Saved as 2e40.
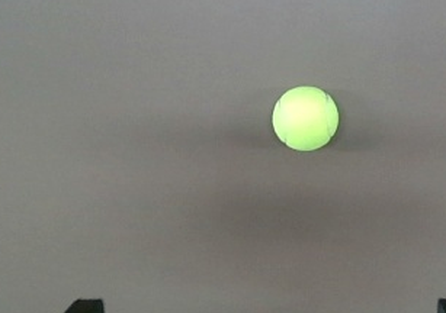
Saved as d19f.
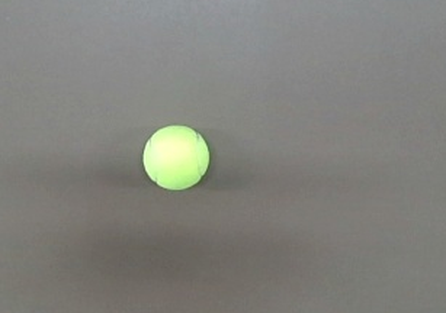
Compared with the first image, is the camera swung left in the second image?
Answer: No
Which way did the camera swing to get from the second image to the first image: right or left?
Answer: Left
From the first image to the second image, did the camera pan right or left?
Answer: Right
